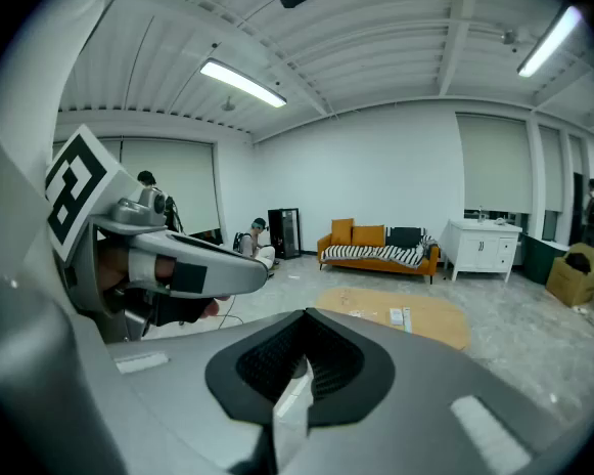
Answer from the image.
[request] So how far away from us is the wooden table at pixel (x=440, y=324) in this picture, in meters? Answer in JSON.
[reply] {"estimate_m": 0.594}
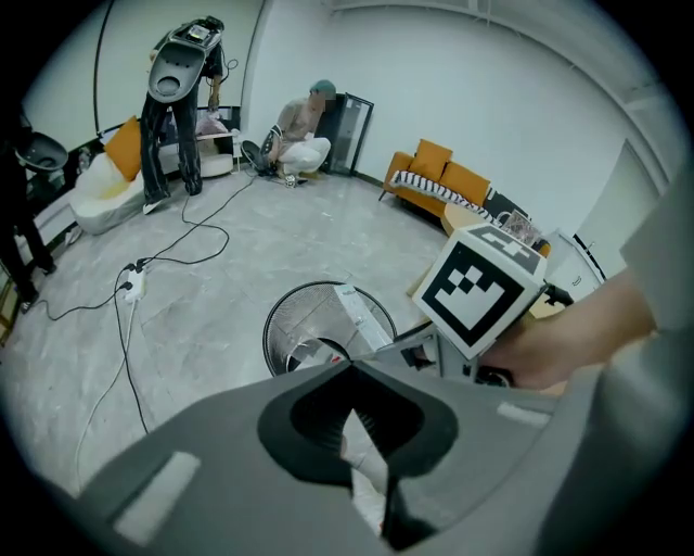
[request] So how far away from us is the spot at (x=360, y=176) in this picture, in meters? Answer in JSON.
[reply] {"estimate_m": 2.163}
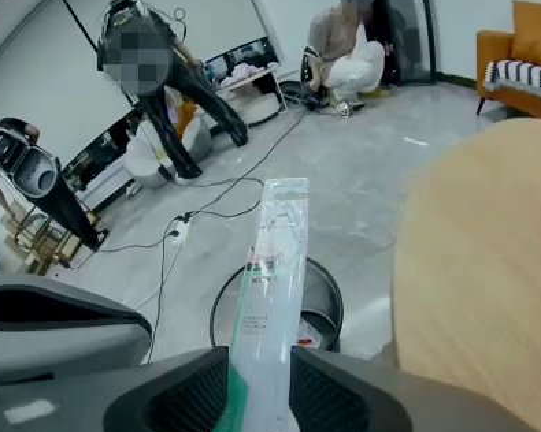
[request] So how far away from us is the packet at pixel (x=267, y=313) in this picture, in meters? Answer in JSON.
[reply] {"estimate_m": 0.110}
